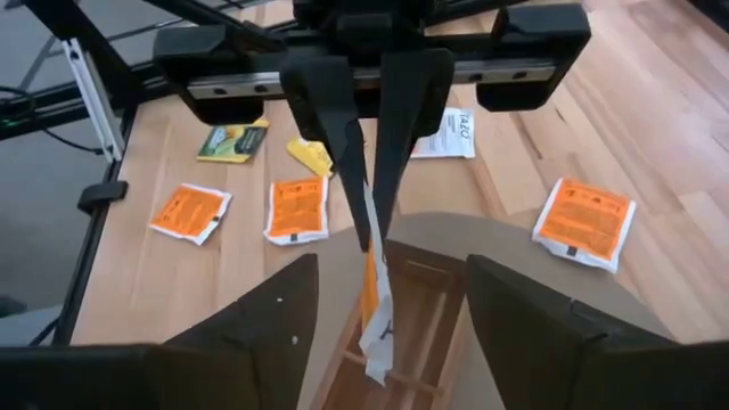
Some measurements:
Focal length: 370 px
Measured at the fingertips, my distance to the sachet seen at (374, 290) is 2.3 cm.
